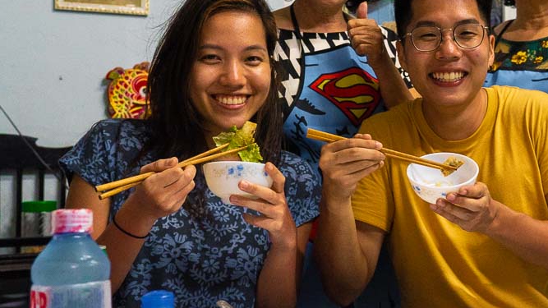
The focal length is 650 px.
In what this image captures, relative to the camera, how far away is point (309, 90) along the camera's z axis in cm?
206

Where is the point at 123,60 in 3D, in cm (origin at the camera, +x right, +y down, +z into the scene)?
(-75, -47, 338)

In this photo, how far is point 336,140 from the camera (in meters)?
1.56

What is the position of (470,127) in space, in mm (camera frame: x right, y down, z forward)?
(542, -73, 1762)

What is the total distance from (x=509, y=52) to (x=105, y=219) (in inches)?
57.1

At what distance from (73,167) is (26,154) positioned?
156 cm

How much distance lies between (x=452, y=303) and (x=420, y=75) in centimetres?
60

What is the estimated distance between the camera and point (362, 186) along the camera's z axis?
69.6 inches

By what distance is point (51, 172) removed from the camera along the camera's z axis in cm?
318

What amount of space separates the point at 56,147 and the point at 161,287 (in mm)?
1781

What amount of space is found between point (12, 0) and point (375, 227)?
2313 mm

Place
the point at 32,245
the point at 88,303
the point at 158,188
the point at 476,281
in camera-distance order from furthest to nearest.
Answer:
the point at 32,245 → the point at 476,281 → the point at 158,188 → the point at 88,303

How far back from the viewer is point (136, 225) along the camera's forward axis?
146 centimetres

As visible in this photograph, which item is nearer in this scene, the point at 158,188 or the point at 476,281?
the point at 158,188

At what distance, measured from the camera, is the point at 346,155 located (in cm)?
148

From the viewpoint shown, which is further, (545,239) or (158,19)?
(158,19)

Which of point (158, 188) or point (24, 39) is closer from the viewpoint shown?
point (158, 188)

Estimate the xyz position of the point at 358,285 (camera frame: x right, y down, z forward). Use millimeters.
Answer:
(222, 344, 1698)

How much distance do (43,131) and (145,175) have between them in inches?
81.2

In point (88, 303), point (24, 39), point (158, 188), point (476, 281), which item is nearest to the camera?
point (88, 303)

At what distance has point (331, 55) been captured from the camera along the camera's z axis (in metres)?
2.10

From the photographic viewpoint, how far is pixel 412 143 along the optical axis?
183cm

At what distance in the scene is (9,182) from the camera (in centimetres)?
316
